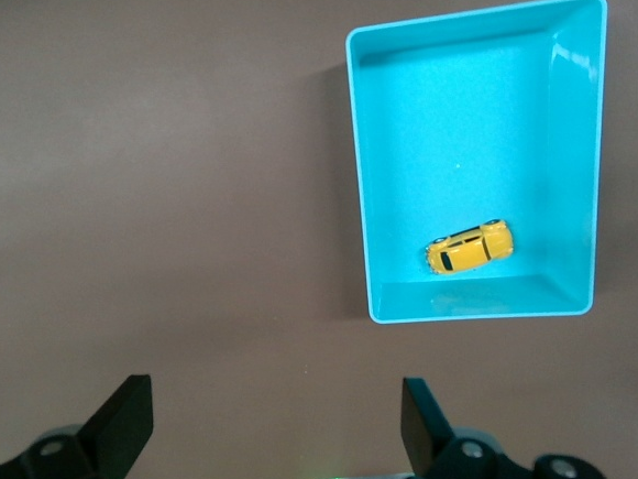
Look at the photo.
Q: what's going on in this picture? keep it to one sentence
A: a small yellow toy car sits in a bright blue bin on a brownish surface, with two black gripper fingers at the bottom edge.
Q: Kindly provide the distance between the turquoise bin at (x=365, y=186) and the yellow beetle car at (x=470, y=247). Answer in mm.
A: about 155 millimetres
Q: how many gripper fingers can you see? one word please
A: two
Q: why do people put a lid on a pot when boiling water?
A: it keeps the heat in so the water boils faster.
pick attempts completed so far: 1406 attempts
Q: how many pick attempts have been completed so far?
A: 1406 attempts
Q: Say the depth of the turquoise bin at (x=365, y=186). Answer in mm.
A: about 495 millimetres
